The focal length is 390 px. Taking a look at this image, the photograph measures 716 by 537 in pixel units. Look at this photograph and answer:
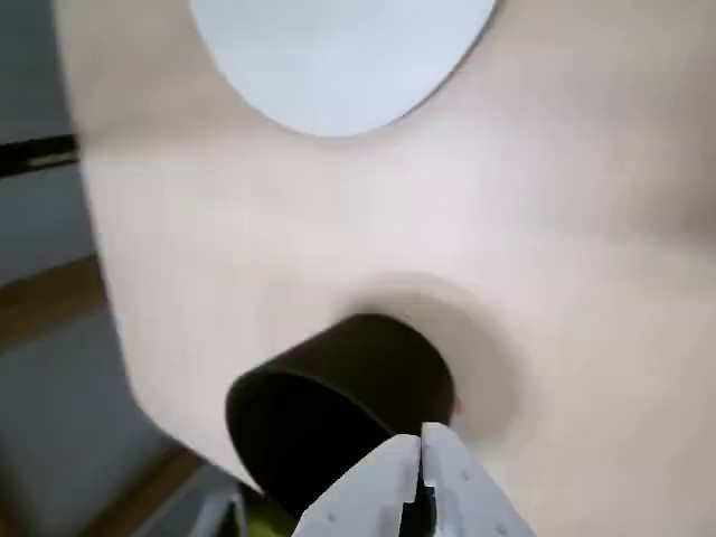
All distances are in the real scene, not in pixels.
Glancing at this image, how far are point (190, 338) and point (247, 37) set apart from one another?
0.831 feet

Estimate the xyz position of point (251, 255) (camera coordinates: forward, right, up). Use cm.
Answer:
(28.8, -5.6, 2.8)

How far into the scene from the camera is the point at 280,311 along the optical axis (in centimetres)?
29.4

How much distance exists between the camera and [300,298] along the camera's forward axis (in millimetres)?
280

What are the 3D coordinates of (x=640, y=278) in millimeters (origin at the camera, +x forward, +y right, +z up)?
(181, 146, 7)

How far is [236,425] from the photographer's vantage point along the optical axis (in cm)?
24.6

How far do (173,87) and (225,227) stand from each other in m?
0.10

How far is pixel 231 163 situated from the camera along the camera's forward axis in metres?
0.27

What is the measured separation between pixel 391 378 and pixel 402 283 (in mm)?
64

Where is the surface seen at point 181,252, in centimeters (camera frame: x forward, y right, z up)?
(32.9, -12.3, 3.5)

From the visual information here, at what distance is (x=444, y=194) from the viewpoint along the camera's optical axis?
0.671ft

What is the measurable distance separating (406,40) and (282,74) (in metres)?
0.07

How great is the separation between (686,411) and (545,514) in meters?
0.12

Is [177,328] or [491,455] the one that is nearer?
[491,455]

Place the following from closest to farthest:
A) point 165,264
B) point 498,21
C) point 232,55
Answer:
point 498,21
point 232,55
point 165,264

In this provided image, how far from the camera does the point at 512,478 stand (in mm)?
260

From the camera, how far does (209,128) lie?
26.6 cm

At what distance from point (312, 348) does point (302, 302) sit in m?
0.07

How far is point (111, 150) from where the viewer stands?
0.33m

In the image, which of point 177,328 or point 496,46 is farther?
point 177,328

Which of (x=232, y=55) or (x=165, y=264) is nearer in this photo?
(x=232, y=55)

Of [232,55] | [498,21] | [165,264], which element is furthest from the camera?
[165,264]

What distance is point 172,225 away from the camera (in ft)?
1.06
